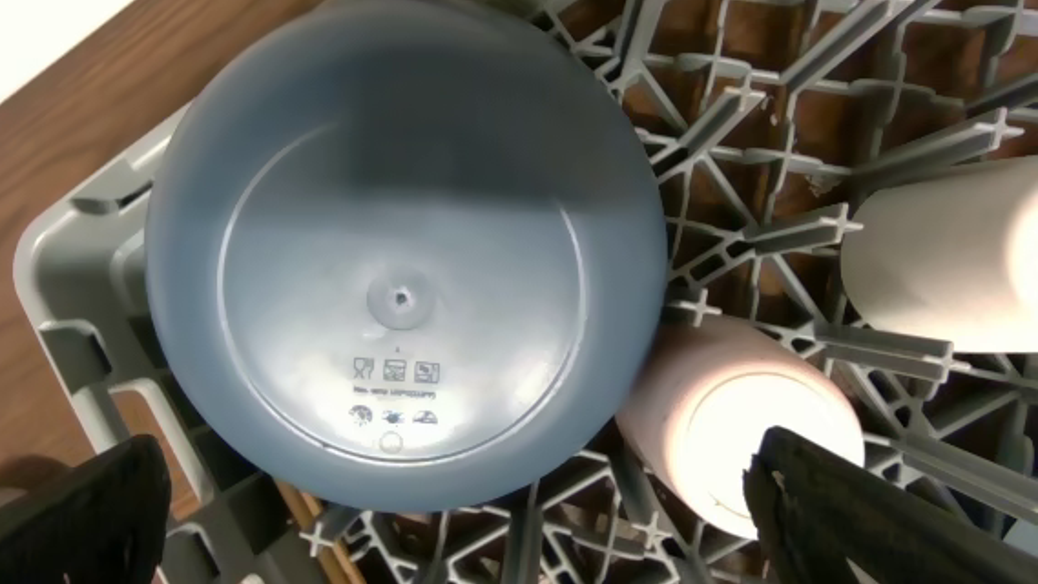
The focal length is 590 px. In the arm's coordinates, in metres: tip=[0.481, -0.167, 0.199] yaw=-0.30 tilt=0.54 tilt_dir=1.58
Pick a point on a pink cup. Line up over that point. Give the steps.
Pink cup: at (747, 424)
Going straight down, the gripper lands at: (505, 398)
Offset right in the image ≈ 0.074 m
Offset up in the image ≈ -0.004 m
Image right, in the arm's axes = (cos(yaw), sin(yaw)) = (cos(-0.30), sin(-0.30)) = (0.955, -0.296)
Image up, in the arm's axes = (-sin(yaw), cos(yaw)) = (0.296, 0.955)
Move = offset right × image right + offset up × image up = 0.074 × (0.955, -0.296) + (-0.004) × (0.296, 0.955) = (0.069, -0.026) m
Target = tip + move = (0.481, -0.167) + (0.069, -0.026) = (0.550, -0.193) m
Length of the move = √(0.069² + (-0.026)²) = 0.074 m
Lined up before moving (within 0.02 m)? 0.074 ≥ 0.02, so no
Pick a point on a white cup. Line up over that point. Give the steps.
White cup: at (947, 260)
Going straight down, the gripper lands at: (505, 398)
Offset right in the image ≈ 0.144 m
Offset up in the image ≈ 0.047 m
Image right, in the arm's axes = (cos(yaw), sin(yaw)) = (cos(-0.30), sin(-0.30)) = (0.955, -0.296)
Image up, in the arm's axes = (-sin(yaw), cos(yaw)) = (0.296, 0.955)
Move = offset right × image right + offset up × image up = 0.144 × (0.955, -0.296) + 0.047 × (0.296, 0.955) = (0.151, 0.002) m
Target = tip + move = (0.481, -0.167) + (0.151, 0.002) = (0.632, -0.165) m
Length of the move = √(0.151² + 0.002²) = 0.151 m
Lined up before moving (within 0.02 m)? 0.151 ≥ 0.02, so no
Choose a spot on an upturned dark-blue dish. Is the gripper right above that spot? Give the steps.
Upturned dark-blue dish: at (402, 252)
Going straight down, the gripper lands at: (505, 398)
Offset right in the image ≈ -0.031 m
Offset up in the image ≈ 0.047 m
Image right, in the arm's axes = (cos(yaw), sin(yaw)) = (cos(-0.30), sin(-0.30)) = (0.955, -0.296)
Image up, in the arm's axes = (-sin(yaw), cos(yaw)) = (0.296, 0.955)
Move = offset right × image right + offset up × image up = -0.031 × (0.955, -0.296) + 0.047 × (0.296, 0.955) = (-0.016, 0.054) m
Target = tip + move = (0.481, -0.167) + (-0.016, 0.054) = (0.465, -0.113) m
Length of the move = √((-0.016)² + 0.054²) = 0.056 m
Lined up (within 0.02 m)? 0.056 ≥ 0.02, so no
